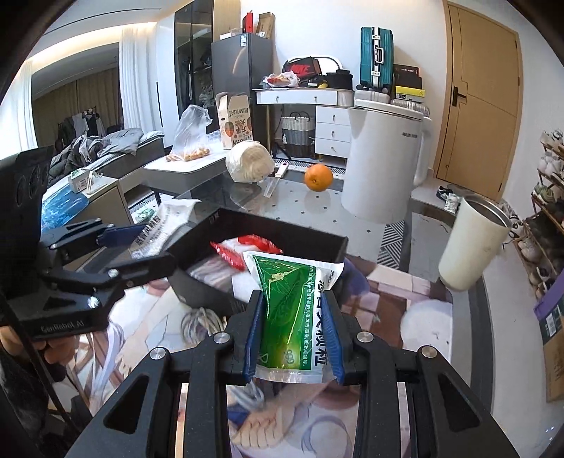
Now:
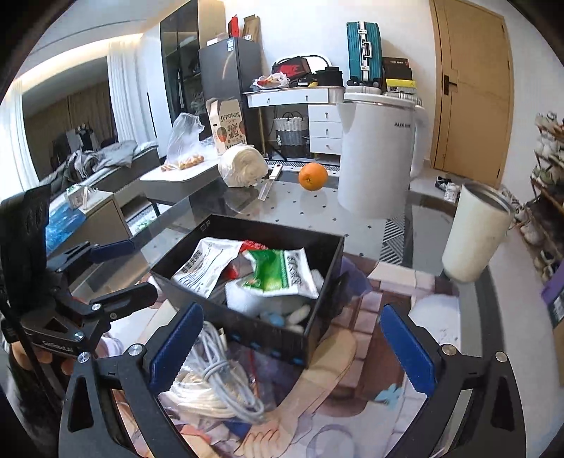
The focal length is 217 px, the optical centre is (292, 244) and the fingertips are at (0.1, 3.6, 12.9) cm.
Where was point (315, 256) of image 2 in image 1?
[317, 255]
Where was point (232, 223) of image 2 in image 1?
[238, 217]
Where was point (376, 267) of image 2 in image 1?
[375, 269]
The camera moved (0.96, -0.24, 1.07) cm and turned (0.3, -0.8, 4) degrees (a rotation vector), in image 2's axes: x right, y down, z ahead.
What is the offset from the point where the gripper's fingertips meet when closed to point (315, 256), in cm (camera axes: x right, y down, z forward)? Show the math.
In image 1: (317, 255)
Lens distortion: small
Corrected for the turn = (317, 255) rotated by (-0.3, 0.8, -4) degrees = (321, 254)
Shift in x = 321 − 315 = 6 px, too small to triangulate
Estimated depth ≈ 24.5 cm
Right of the camera = (x − centre x) × depth ÷ focal length = (315 − 292) × 24.5 ÷ 217 = 2.6 cm
Down from the camera = (y − centre y) × depth ÷ focal length = (256 − 244) × 24.5 ÷ 217 = 1.4 cm
Offset = (right, down, depth) − fingertips = (2.6, 1.4, 24.5) − (0.1, 3.6, 12.9) = (2.5, -2.2, 11.6) cm
Between the fingers? no
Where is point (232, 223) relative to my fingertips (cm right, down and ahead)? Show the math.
In image 1: (238, 217)
Lens distortion: small
Corrected for the turn = (238, 217) rotated by (-0.3, 0.8, -4) degrees = (240, 222)
Shift in x = 240 − 232 = 8 px, too small to triangulate
Estimated depth ≈ 26.5 cm
Right of the camera ≈ -7.6 cm
Down from the camera ≈ -2.6 cm
Offset = (right, down, depth) − fingertips = (-7.6, -2.6, 26.5) − (0.1, 3.6, 12.9) = (-7.7, -6.2, 13.6) cm
Between the fingers? no
